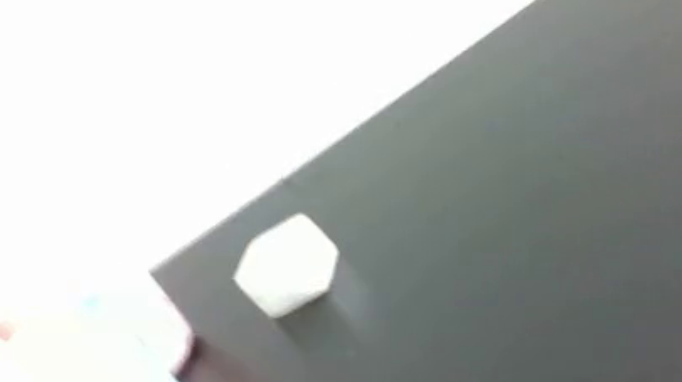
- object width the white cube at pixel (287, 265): 0.042 m
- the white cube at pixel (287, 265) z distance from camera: 0.429 m
